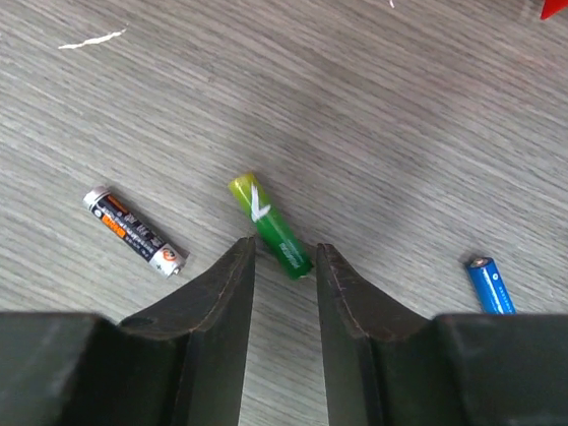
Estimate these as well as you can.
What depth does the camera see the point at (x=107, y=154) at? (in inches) 5.9 inches
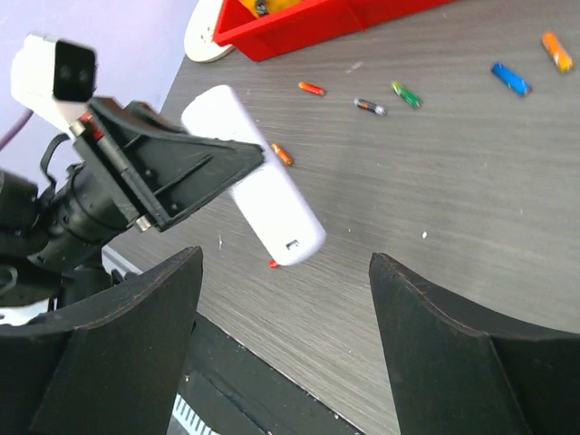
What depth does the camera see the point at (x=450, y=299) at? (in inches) 3.7 inches
